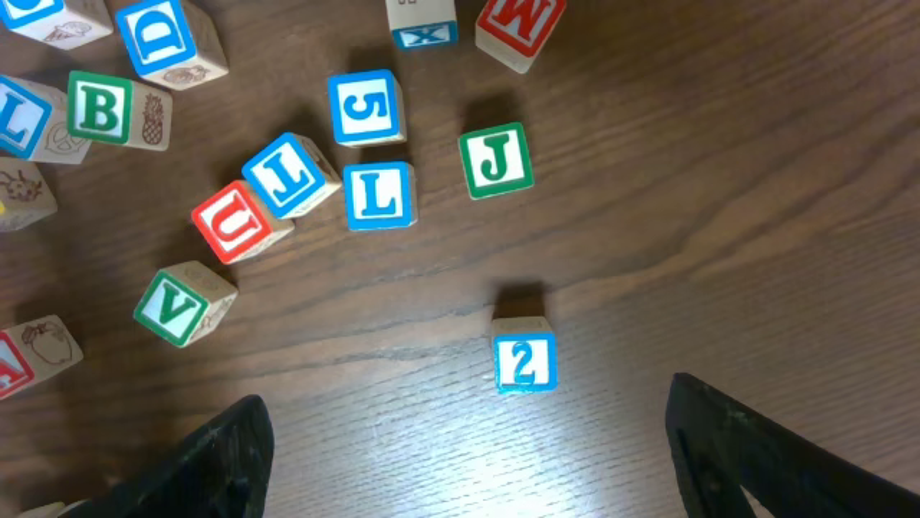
Projected onto the approach axis, the distance from the fingertips to the cube at (522, 335) comes to 5 in.
The separation between the fingertips and the red-printed block at (240, 229) measures 7 in.
To grasp the cube at (522, 335), the jaws have to slide right.
